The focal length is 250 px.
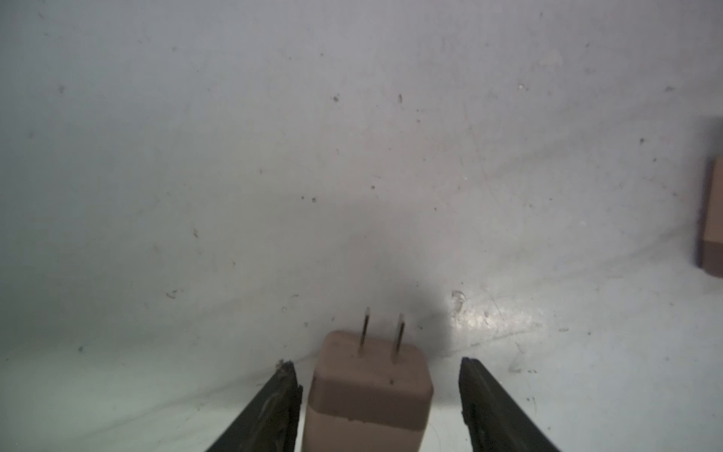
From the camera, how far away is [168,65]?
0.086 meters

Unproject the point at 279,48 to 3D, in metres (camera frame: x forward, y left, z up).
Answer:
(0.086, 0.031, 0.056)

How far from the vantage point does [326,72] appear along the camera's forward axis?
0.285 feet

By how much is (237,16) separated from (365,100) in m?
0.049

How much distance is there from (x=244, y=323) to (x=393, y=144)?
0.087m

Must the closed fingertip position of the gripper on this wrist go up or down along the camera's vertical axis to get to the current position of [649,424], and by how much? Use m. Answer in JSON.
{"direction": "down", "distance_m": 0.030}

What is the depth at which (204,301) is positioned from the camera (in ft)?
0.325

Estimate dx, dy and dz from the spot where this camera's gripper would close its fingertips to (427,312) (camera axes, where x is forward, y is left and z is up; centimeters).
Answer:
(0.7, -2.3, 1.8)

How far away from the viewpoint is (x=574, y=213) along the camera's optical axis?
95 mm

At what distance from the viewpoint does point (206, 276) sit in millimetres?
97

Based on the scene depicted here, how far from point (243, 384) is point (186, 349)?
0.027 metres

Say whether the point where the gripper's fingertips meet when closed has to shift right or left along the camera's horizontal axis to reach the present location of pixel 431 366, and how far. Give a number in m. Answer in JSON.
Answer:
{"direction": "right", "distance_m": 0.025}

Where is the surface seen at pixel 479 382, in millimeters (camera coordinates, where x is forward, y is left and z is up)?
(78, -33, -45)

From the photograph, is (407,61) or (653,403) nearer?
(407,61)

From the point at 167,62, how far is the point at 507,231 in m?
0.132

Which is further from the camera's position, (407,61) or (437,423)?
(437,423)

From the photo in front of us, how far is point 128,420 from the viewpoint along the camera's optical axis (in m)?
0.106

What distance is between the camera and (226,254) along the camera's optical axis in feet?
0.315

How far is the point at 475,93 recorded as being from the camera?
8.9 centimetres

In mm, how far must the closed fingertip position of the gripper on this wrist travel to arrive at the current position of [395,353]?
11

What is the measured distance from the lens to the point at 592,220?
0.095m

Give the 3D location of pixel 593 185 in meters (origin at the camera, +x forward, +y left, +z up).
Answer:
(0.094, -0.082, 0.014)

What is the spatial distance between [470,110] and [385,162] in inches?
1.34
